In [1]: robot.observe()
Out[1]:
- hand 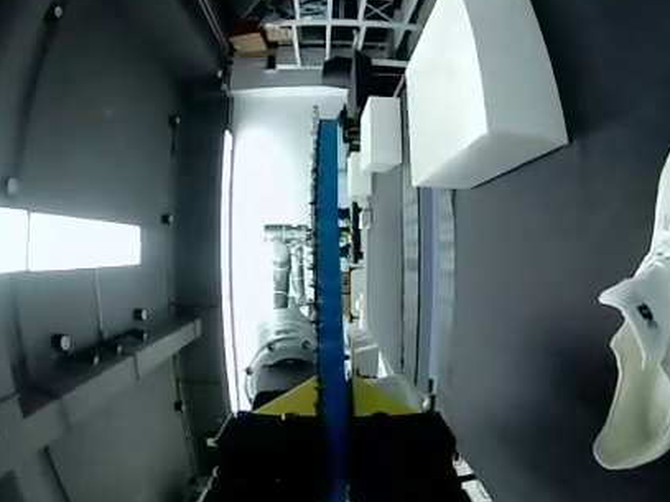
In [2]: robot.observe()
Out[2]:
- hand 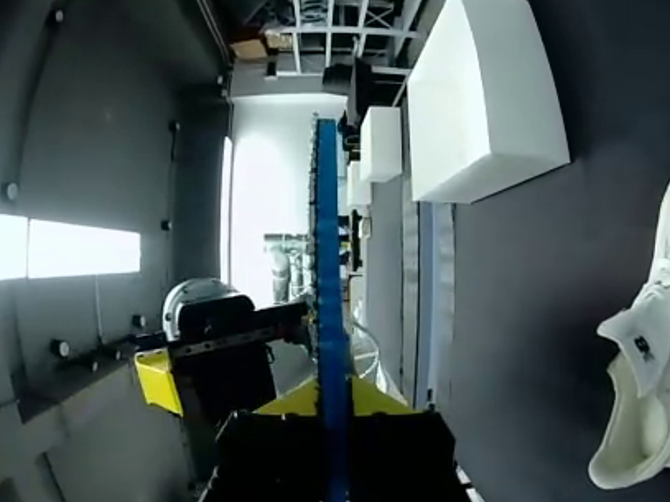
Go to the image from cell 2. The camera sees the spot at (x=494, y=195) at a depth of 0.64 metres.
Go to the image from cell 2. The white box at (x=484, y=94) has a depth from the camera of 0.39 metres.
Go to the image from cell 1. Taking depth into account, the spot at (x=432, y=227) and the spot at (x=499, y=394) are 0.63 metres apart.
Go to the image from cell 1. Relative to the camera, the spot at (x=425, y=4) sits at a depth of 2.92 metres.
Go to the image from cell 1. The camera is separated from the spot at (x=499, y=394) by 0.59 metres.
